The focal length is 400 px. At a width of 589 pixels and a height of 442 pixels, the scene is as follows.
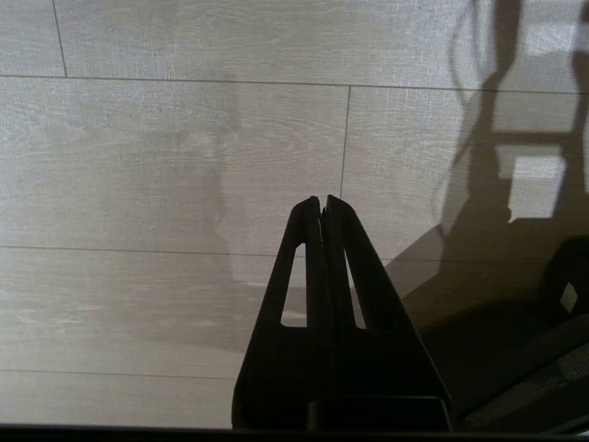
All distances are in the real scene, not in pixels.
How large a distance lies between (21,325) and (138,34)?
41.6 centimetres

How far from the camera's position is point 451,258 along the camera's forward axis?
0.481m

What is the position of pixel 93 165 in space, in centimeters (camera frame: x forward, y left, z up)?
(43.9, 22.3, 6.2)

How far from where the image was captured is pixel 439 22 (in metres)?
0.382

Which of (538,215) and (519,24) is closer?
(519,24)

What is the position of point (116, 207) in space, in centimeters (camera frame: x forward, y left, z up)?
(45.8, 20.6, 1.5)

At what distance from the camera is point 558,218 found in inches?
18.12

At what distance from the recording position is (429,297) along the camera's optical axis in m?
0.503

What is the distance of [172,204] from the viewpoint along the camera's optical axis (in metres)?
0.456

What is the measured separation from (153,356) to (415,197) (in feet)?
1.325

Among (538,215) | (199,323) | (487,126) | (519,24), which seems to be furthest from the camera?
(199,323)

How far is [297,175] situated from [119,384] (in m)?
0.403

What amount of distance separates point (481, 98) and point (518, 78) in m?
0.038

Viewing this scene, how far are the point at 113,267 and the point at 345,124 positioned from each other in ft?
1.072

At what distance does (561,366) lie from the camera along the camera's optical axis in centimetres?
29.5

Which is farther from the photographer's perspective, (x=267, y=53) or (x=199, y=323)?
(x=199, y=323)

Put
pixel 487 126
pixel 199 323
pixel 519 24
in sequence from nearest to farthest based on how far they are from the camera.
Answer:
1. pixel 519 24
2. pixel 487 126
3. pixel 199 323

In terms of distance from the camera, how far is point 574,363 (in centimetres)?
28.9

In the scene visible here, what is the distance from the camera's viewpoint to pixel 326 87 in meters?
0.406

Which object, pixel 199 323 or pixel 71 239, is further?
pixel 199 323

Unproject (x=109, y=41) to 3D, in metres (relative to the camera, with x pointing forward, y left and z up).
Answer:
(0.390, 0.182, 0.177)

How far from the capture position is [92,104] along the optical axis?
0.413 meters

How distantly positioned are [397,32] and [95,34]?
29.4 centimetres
